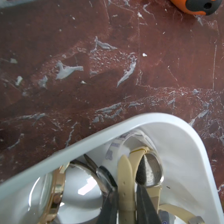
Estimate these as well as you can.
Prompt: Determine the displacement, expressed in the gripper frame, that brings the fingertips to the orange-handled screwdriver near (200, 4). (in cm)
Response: 8 cm right, 12 cm up and 13 cm forward

